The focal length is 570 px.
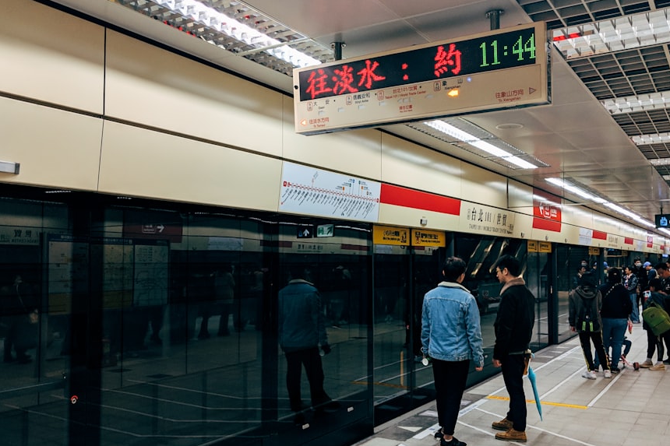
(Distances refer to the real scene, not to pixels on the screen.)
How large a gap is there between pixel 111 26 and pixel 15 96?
0.69m

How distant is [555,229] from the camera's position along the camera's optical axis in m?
10.7

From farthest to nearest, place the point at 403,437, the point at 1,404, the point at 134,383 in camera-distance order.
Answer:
the point at 403,437
the point at 134,383
the point at 1,404

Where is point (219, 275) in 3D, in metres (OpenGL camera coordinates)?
(-0.77, -0.35, -3.85)

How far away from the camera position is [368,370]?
5.30 metres

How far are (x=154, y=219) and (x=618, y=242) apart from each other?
50.8 ft

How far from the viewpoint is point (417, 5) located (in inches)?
117

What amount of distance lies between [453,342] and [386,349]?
5.21ft

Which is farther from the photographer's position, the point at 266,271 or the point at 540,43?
the point at 266,271

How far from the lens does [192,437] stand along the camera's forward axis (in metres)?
3.59

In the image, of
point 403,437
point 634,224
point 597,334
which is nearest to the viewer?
point 403,437

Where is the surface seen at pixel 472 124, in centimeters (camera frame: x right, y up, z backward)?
(130, 93, -544)

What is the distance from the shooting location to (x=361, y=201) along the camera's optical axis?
5.13m

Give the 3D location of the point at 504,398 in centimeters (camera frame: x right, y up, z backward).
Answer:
(190, -198, -636)

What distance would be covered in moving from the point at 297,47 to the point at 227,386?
2.26 m

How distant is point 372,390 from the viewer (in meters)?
5.30

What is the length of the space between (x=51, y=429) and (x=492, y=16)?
3.09m

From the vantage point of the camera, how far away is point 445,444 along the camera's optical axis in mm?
4586

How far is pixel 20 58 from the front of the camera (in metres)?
2.66

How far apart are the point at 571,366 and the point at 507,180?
9.56 feet

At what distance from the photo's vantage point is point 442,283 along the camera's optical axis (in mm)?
4648

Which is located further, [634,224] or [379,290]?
[634,224]
